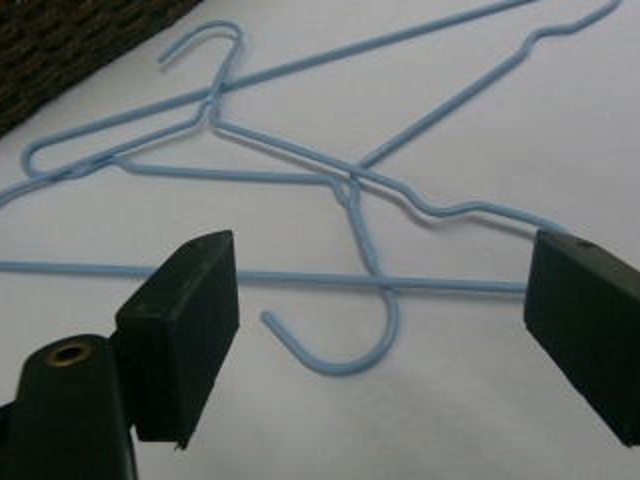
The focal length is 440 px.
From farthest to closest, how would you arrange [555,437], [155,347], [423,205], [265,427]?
[423,205], [265,427], [555,437], [155,347]

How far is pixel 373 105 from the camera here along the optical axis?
0.253 metres

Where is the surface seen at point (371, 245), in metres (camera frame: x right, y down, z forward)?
(0.024, 0.002, 0.205)

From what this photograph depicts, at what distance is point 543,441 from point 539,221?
92 mm

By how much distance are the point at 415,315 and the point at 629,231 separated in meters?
0.101

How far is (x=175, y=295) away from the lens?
7.3 centimetres

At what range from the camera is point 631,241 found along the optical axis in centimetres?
18.0

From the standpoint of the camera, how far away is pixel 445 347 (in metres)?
0.176

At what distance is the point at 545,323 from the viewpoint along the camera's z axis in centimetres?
8.9

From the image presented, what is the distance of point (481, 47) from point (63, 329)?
280mm

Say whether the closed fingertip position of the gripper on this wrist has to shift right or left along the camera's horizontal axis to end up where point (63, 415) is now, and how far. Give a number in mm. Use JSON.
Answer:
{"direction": "left", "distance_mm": 46}

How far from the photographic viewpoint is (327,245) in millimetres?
212

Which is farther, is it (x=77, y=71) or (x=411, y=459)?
(x=77, y=71)

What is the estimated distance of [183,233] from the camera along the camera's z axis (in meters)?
0.235

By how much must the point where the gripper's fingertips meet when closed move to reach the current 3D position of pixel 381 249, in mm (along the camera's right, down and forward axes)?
(15, -2, 93)

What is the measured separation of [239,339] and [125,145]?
156 mm

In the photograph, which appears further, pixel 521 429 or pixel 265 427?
pixel 265 427

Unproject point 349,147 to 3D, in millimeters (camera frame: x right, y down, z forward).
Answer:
(16, -52, 241)

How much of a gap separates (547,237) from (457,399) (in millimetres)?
97

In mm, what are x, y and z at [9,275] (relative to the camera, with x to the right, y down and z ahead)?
(-171, 19, 246)

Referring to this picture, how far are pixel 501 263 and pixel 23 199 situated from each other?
0.278m

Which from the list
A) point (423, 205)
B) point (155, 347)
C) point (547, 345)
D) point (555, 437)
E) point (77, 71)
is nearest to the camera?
point (155, 347)

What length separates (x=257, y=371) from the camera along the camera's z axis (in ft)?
0.618

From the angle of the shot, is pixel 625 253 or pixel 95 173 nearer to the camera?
pixel 625 253

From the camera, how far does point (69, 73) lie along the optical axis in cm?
31.4

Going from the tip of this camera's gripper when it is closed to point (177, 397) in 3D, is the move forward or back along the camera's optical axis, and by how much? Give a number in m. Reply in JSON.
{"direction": "back", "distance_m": 0.042}

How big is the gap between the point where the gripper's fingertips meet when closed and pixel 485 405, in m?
0.089
